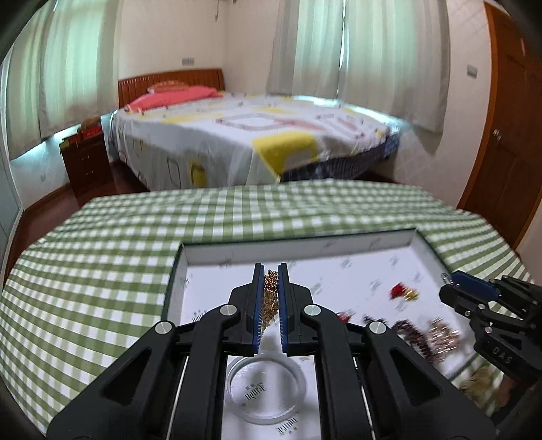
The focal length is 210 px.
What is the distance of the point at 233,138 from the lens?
44.9 centimetres

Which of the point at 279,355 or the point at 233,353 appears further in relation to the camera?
the point at 279,355

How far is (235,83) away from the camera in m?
2.198

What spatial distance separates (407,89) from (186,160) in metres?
1.538

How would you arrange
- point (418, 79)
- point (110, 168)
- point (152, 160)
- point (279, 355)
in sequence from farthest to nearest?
point (110, 168)
point (418, 79)
point (152, 160)
point (279, 355)

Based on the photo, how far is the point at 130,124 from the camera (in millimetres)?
1008

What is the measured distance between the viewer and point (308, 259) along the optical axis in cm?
25.3

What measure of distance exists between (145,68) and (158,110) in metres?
0.990

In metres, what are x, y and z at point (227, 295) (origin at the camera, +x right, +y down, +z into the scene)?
(-0.047, 0.081, 0.207)

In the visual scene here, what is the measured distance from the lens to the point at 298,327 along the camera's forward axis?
0.226 ft

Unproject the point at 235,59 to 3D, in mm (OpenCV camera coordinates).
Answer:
(-447, -1986, 2014)

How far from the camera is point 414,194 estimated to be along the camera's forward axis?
1.558 ft

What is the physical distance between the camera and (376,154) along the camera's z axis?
106.9 centimetres

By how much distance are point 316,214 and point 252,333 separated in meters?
0.267

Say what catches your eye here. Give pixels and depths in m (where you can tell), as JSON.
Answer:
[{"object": "green checked cloth", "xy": [102, 257], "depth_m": 0.226}, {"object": "gold chain necklace", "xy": [270, 293]}, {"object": "clear bangle", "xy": [266, 389]}, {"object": "nightstand", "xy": [85, 159]}, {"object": "wooden door", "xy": [508, 135]}, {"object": "white-lined tray", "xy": [305, 245], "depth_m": 0.245}]

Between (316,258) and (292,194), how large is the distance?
0.186 meters

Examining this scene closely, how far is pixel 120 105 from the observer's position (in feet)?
4.799

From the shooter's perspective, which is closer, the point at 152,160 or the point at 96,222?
the point at 96,222
